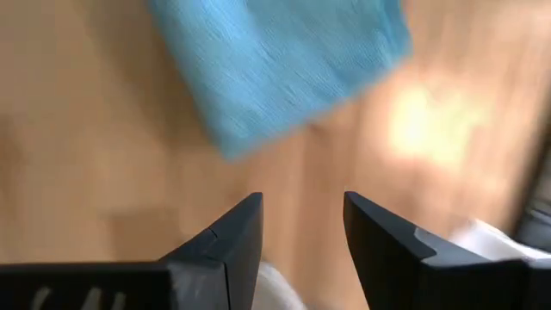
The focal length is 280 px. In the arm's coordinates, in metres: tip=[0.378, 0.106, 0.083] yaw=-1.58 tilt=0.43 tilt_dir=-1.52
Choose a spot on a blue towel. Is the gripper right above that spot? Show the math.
Blue towel: pixel (276, 56)
Going straight down, the gripper lands at: (243, 146)
Offset right in the image ≈ 0.023 m
Offset up in the image ≈ 0.055 m
Image right, in the arm's axes = (cos(yaw), sin(yaw)) = (cos(-1.58), sin(-1.58)) = (-0.009, -1.000)
Image up, in the arm's axes = (-sin(yaw), cos(yaw)) = (1.000, -0.009)
Move = offset right * image right + offset up * image up = 0.023 * (-0.009, -1.000) + 0.055 * (1.000, -0.009) = (0.055, -0.023) m
New position = tip + move = (0.378, 0.106) + (0.055, -0.023) = (0.433, 0.083) m
Distance to move = sqrt(0.055^2 + (-0.023)^2) = 0.060 m
Lined up (within 0.02 m)? 0.060 >= 0.02, so no
